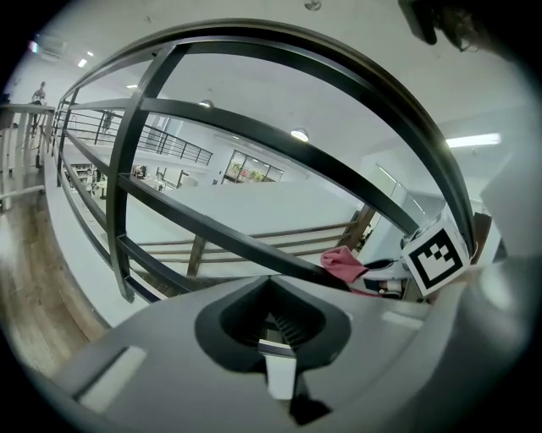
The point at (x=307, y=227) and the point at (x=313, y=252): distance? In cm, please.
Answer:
35
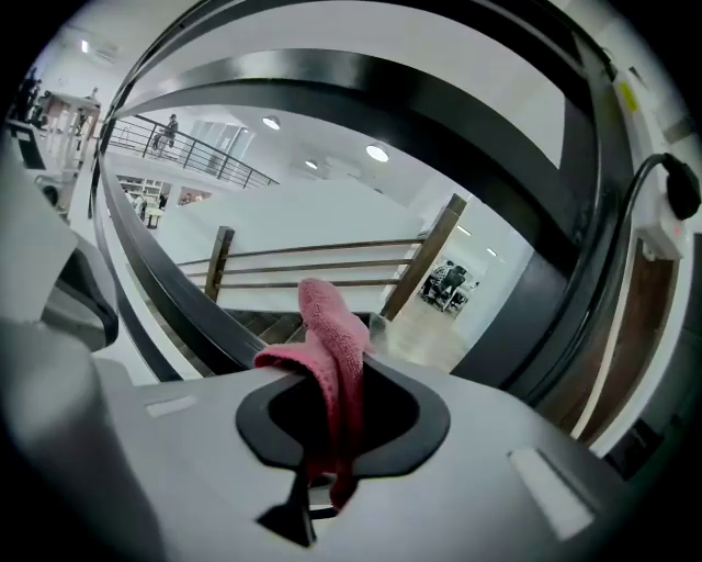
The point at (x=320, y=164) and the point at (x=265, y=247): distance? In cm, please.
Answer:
555
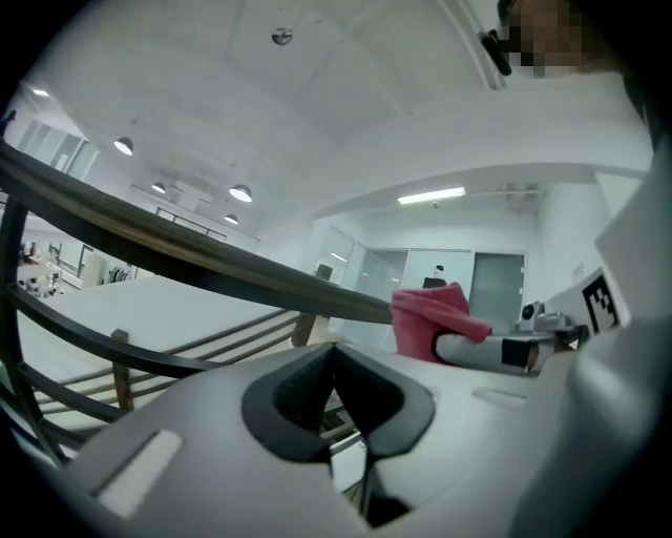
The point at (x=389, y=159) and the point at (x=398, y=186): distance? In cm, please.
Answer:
47
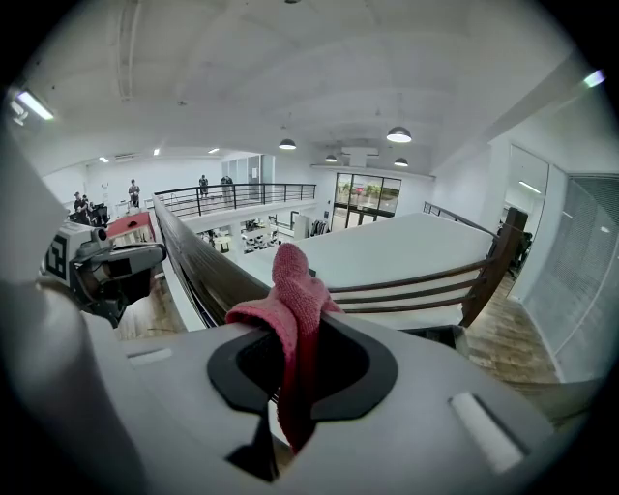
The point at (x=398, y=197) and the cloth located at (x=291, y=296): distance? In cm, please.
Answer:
703
